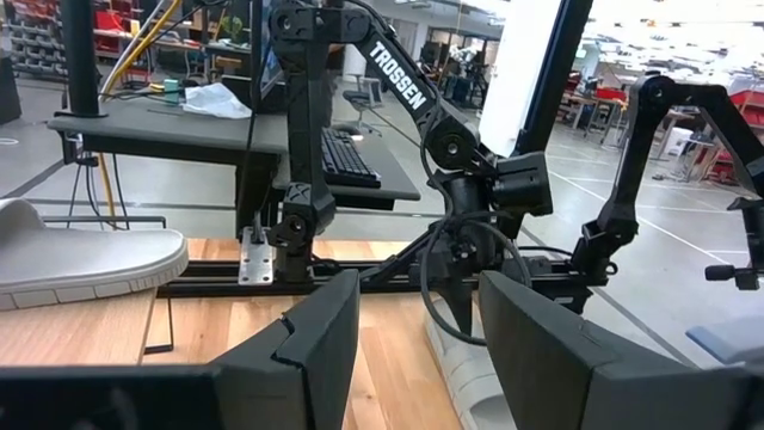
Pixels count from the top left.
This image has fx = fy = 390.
Horizontally, the white slide at (65, 264) is offset from the gripper to the left.
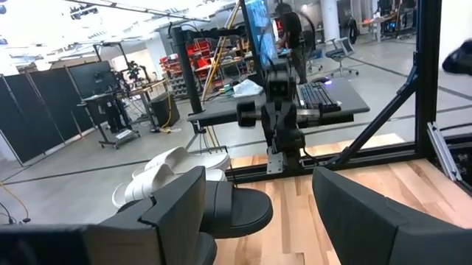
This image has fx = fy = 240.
Horizontally, the black slide at (238, 213) is offset from the gripper to the left.
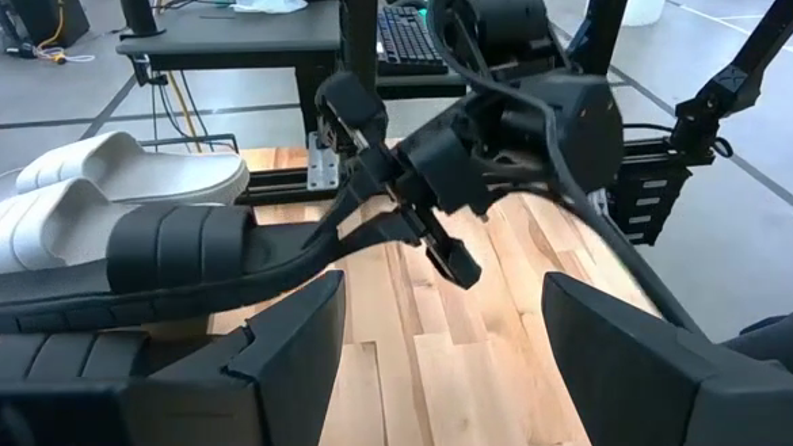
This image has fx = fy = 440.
Horizontally, the wide strap at (176, 243) is offset from the gripper to the left.
